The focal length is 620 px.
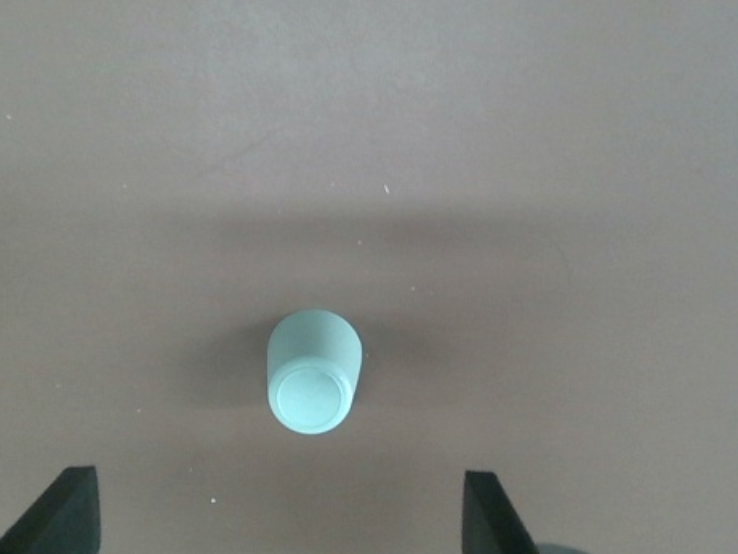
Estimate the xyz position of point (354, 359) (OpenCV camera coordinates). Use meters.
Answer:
(-0.011, 0.060, 0.459)

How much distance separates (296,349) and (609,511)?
0.319 m

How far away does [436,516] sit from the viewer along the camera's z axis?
53.6 centimetres

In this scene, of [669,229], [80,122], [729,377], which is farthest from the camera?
[729,377]

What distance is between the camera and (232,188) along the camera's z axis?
0.462 metres

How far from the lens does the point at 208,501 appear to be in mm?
523

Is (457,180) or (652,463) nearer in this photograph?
(457,180)

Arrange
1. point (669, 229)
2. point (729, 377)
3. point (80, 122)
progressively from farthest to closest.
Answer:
point (729, 377)
point (669, 229)
point (80, 122)

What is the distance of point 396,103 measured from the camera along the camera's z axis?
0.453 m

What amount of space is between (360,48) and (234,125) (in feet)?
0.354

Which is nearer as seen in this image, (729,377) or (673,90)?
(673,90)

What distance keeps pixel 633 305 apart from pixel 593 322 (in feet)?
0.110

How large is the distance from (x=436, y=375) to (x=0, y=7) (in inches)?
16.86

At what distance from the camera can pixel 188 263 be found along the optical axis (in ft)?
1.553

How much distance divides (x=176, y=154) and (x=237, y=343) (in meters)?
0.154

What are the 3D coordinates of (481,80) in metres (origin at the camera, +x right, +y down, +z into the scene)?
(0.081, -0.143, 0.453)

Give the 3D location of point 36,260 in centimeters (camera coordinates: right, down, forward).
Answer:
(-26.0, -1.3, 46.6)

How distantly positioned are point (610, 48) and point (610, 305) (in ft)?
0.633

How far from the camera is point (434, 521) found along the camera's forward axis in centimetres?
53.7

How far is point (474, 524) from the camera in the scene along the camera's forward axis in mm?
143

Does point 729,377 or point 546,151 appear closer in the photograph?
point 546,151

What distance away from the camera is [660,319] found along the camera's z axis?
50.4 cm

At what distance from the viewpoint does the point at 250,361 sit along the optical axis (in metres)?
0.495
